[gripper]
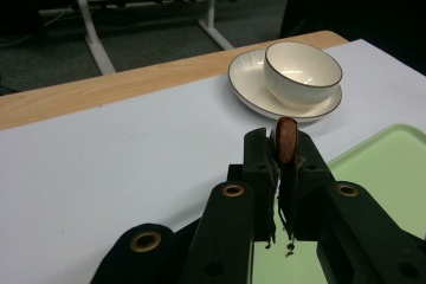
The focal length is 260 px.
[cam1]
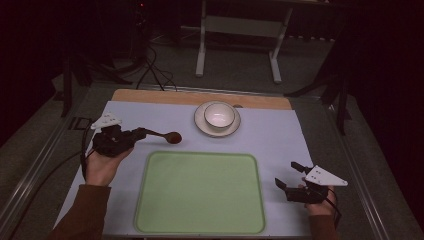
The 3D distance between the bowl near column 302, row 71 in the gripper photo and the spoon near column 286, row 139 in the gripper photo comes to thirty-four centimetres.
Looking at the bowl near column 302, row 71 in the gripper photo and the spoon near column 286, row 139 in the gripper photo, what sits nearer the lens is the spoon.
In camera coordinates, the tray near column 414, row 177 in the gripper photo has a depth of thirty-four centimetres.
